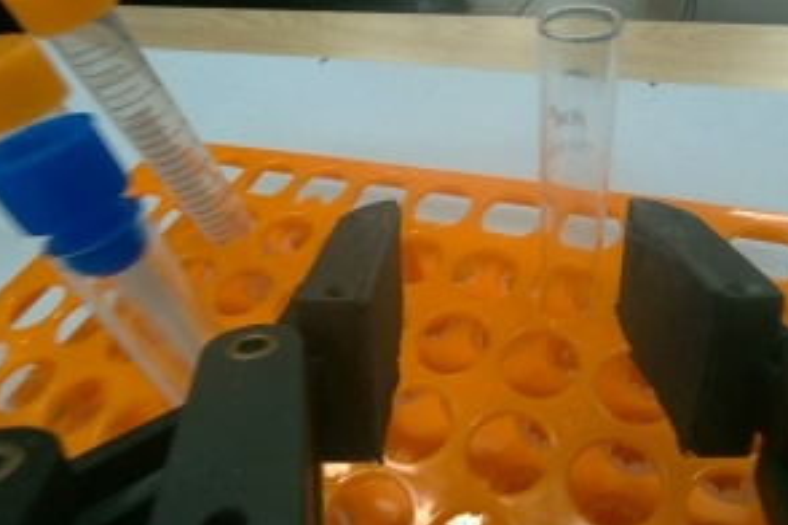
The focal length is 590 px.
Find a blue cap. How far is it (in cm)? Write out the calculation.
Pixel: (52, 172)
Edge pixels: (3, 203), (102, 145)
Span in the image = √((102 − 3)² + (203 − 145)²) = 115 px
Actual span ≈ 1.4 cm
Distance from the camera = focal length × actual span ÷ span in the image = 590 × 1.4 ÷ 115 = 7.2 cm
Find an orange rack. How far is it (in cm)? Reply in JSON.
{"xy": [537, 480], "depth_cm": 11.9}
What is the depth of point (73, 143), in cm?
7.6
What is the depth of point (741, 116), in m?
0.259
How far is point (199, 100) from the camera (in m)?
0.358
